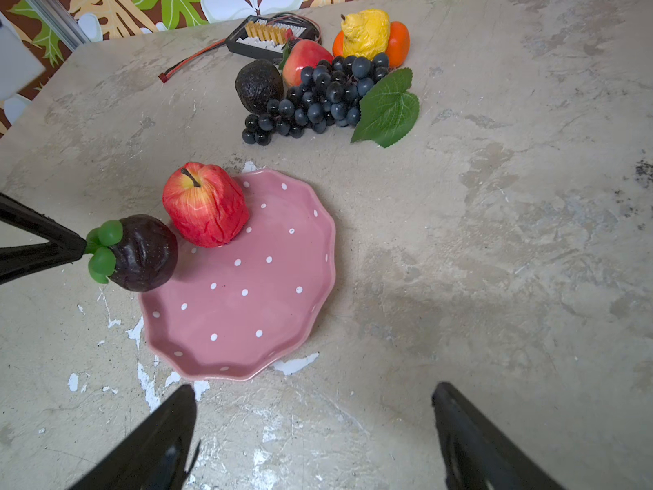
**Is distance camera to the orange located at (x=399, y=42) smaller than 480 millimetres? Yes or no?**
yes

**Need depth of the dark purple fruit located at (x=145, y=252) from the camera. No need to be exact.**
211 millimetres

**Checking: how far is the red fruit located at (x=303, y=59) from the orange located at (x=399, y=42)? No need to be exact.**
115 millimetres

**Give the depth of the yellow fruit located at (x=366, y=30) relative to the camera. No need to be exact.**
294 millimetres

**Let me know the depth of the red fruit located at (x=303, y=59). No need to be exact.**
325 millimetres

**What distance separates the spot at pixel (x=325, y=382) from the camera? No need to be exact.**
218 millimetres

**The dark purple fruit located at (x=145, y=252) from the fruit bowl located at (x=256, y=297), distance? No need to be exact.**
96 millimetres

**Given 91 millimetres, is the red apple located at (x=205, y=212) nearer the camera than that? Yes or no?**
no

